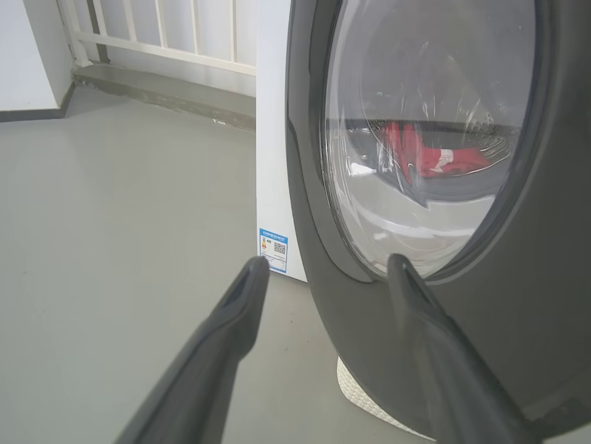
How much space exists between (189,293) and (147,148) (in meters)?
0.758

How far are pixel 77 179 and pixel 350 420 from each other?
104.9 cm

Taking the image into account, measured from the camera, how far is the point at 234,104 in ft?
4.422

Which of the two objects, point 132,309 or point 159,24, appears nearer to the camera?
point 132,309

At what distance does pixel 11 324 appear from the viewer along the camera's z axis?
0.594 meters

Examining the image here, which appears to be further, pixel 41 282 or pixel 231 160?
pixel 231 160

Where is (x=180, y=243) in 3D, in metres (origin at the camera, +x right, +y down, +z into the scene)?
(-0.290, 0.055, 0.793)

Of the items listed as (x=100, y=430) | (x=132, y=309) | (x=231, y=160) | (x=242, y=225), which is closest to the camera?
(x=100, y=430)

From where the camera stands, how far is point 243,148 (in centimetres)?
122.0

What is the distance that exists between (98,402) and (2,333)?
0.258 m

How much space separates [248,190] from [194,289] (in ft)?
1.287

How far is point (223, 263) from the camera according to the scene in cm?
74.4

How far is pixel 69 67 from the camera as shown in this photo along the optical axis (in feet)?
4.957

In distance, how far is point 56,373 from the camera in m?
0.526

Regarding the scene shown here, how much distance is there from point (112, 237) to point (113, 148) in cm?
55.0

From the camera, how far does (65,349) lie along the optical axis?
56.1 centimetres

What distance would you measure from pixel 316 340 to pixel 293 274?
0.500ft

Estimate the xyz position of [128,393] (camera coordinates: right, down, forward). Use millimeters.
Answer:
(-268, 277, 505)

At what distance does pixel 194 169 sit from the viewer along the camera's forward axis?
3.535 feet

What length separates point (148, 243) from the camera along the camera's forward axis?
787 millimetres

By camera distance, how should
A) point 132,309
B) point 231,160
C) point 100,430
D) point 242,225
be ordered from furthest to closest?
point 231,160 > point 242,225 > point 132,309 > point 100,430

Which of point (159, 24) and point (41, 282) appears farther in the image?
point (159, 24)

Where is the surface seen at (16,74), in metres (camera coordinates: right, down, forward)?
(-1.172, -0.620, 1.285)
